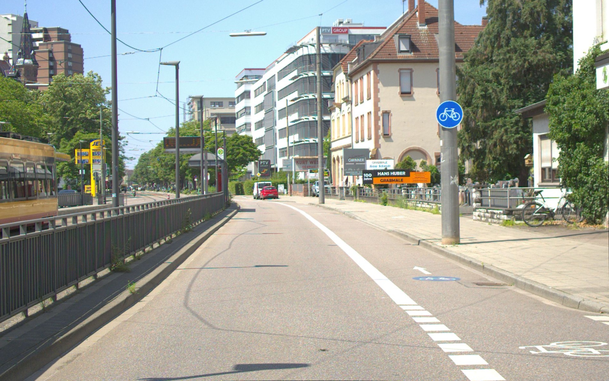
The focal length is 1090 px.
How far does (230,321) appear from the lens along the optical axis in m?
11.7

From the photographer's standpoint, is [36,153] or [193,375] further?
[36,153]

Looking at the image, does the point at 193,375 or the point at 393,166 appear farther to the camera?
the point at 393,166

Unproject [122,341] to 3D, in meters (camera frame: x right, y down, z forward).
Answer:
(-1.69, 1.45, 10.23)

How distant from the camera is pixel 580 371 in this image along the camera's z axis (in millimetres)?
8236

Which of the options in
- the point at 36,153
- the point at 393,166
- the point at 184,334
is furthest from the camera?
the point at 393,166

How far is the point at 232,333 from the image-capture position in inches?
423

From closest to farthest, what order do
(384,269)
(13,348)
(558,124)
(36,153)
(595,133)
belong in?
(13,348), (384,269), (595,133), (558,124), (36,153)

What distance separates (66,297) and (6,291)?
2.91 m

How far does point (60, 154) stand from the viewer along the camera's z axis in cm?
4273

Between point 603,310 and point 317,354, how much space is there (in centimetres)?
463

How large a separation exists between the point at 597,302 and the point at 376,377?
221 inches

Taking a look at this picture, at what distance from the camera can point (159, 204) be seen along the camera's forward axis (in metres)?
21.9

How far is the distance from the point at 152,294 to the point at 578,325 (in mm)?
5790

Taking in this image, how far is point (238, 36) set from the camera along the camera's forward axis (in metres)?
50.2

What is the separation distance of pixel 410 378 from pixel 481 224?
84.5 feet

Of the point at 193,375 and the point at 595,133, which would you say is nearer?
the point at 193,375

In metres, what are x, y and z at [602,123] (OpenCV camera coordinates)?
(7.63, -1.61, 27.64)

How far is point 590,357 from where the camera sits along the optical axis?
894 centimetres

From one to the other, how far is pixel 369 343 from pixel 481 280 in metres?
7.57

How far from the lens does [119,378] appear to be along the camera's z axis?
8304mm

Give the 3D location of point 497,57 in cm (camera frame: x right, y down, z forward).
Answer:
(936, -612, 5215)

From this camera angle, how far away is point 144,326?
11.3 meters
